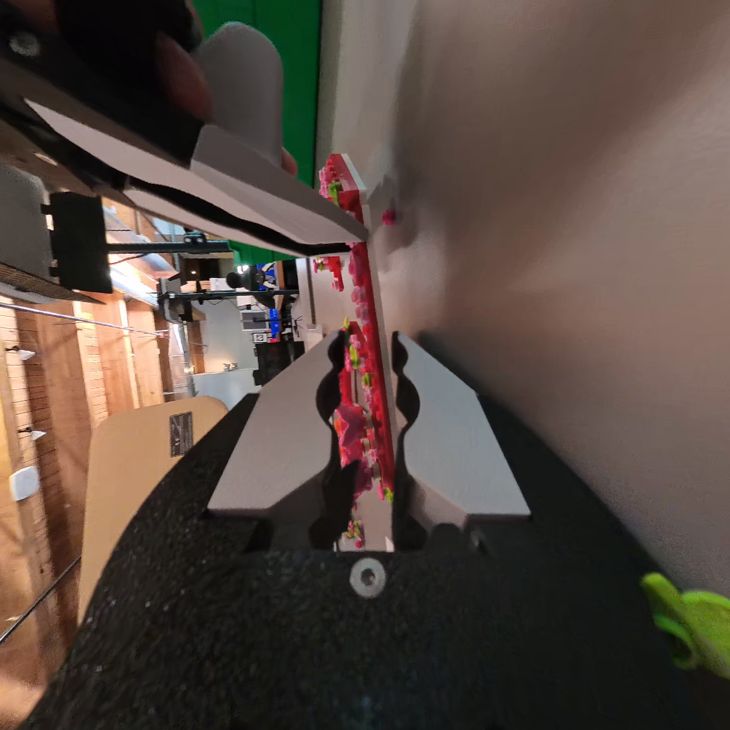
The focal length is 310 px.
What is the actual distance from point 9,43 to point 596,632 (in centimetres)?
16.3

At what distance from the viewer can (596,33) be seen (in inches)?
2.34

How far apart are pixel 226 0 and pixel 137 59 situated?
0.23m

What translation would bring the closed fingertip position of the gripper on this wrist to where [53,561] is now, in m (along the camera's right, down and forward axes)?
(-3.517, 2.239, 3.309)

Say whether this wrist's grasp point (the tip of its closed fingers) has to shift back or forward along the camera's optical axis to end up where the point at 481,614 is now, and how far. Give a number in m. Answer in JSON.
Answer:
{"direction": "back", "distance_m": 0.106}

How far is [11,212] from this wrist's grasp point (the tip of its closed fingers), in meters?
0.60

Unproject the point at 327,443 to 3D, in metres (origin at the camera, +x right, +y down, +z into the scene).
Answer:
(-0.009, 0.020, 0.078)

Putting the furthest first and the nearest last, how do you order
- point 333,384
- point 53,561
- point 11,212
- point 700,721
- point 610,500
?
point 53,561 > point 11,212 > point 333,384 > point 610,500 > point 700,721

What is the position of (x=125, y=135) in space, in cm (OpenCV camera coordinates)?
(-6.6, -6.3, 8.4)

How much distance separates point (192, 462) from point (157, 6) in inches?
4.80

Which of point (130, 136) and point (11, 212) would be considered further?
point (11, 212)

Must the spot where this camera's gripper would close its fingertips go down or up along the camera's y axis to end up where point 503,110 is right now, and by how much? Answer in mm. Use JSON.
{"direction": "up", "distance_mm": 54}

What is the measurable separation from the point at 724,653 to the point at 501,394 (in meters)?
0.06

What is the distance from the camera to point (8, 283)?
401mm

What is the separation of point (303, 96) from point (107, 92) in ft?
0.88

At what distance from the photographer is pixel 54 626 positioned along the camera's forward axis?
3327mm

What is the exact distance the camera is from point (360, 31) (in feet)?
0.57

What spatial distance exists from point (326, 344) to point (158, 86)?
9.2 centimetres

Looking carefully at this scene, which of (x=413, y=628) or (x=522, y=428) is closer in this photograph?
(x=413, y=628)

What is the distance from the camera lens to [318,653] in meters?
0.04

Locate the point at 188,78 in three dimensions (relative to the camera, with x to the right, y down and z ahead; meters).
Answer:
(-0.054, -0.088, 0.094)

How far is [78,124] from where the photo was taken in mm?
87

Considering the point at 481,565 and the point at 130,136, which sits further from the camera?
the point at 130,136

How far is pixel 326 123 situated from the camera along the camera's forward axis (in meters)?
0.27

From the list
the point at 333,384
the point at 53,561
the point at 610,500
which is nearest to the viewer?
the point at 610,500

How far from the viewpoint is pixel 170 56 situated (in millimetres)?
89

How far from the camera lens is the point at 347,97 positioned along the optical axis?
207mm
